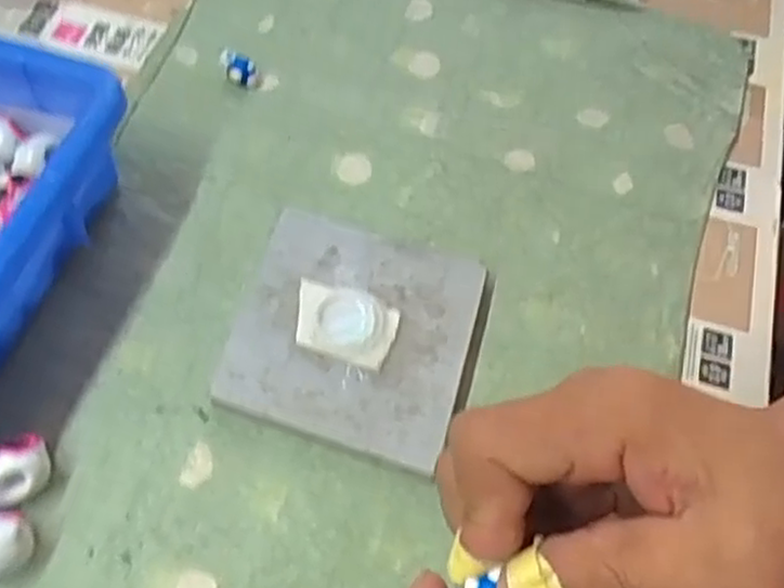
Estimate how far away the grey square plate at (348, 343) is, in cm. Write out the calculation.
Edges: (238, 313), (462, 388)
True size ≈ 10.1 cm
Size in the image = sqrt((462 - 238)^2 + (388 - 313)^2) = 236 px
Focal length ≈ 780 px
Distance = focal length * true size / size in the image = 780 * 10.1 / 236 = 33.4 cm
